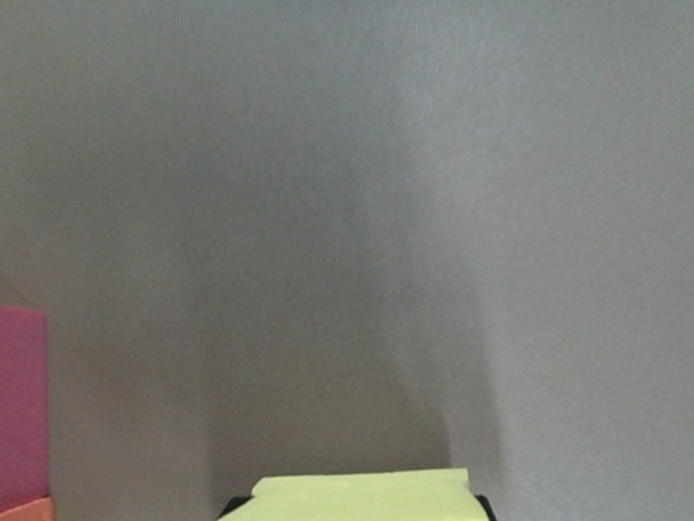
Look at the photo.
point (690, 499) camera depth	17.8cm
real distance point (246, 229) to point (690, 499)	16.5cm
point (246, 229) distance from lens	20.7cm
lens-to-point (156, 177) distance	21.4cm
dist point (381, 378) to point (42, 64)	16.0cm
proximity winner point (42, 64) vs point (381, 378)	point (381, 378)
